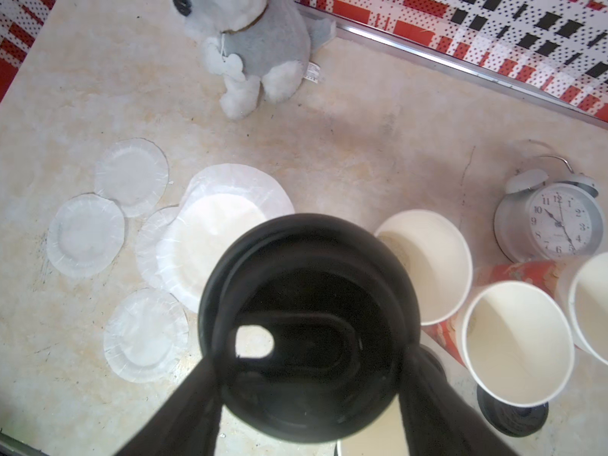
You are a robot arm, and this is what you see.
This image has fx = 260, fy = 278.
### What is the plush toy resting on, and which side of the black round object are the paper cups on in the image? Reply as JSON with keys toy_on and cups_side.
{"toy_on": "tabletop", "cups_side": "right"}

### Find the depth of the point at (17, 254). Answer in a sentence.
From the lens, the point at (17, 254) is about 0.396 metres away.

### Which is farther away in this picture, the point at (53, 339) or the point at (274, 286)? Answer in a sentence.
For the point at (53, 339) versus the point at (274, 286), the deeper object is the point at (53, 339).

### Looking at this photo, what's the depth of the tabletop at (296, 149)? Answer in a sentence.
In this image, the depth of the tabletop at (296, 149) is roughly 0.405 metres.

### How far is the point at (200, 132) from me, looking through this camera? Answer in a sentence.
In camera coordinates, the point at (200, 132) has a depth of 0.413 metres.

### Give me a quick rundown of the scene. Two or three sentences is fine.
A black, round, hollow object is close to the camera at the gripper, above a light, mottled tabletop. White round paper-like pieces lie on the left, with paper cups and a small analog clock on the right. A grey and white plush toy sits near the top, and patterned red, black and white fabric shows along the top edge.

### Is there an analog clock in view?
Yes, there's a small analog clock on the right.

